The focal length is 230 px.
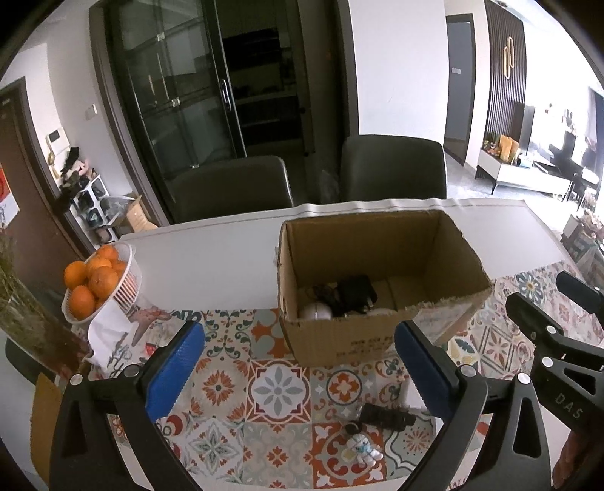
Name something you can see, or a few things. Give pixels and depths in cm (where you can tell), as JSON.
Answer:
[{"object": "cable", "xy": [356, 291]}, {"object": "black bar", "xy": [385, 415], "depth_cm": 22.5}, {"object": "open cardboard box", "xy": [339, 340], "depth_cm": 23.2}, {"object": "small figurine", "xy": [362, 449], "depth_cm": 20.0}]

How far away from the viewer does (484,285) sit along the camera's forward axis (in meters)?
0.203

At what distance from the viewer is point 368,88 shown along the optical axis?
39.30 inches

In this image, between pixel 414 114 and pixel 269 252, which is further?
pixel 414 114

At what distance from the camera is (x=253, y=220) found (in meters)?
0.587

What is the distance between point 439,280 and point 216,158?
153.9cm

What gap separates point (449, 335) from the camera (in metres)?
0.262

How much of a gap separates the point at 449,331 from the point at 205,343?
378 millimetres

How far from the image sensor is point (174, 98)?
1067 mm

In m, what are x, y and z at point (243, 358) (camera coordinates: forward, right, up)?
(0.334, -0.088, -0.160)

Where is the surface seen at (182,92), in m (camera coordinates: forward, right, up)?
(1.049, -0.732, 1.030)

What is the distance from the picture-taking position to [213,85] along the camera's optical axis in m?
1.046

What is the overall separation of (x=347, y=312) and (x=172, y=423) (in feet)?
1.109

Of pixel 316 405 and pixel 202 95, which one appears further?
pixel 202 95

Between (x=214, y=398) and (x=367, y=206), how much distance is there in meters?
0.540

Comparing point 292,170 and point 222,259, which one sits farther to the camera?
point 292,170

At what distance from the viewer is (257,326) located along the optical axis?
37.3cm

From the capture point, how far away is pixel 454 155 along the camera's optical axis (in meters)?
2.551
